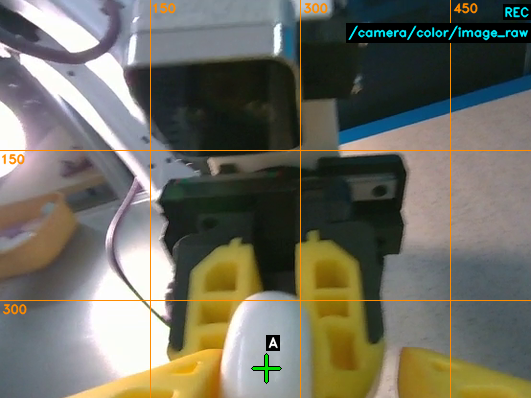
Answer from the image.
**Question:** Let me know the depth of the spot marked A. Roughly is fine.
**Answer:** About 77 millimetres.

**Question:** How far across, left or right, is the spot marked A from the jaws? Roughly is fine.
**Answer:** Left: 10 millimetres.

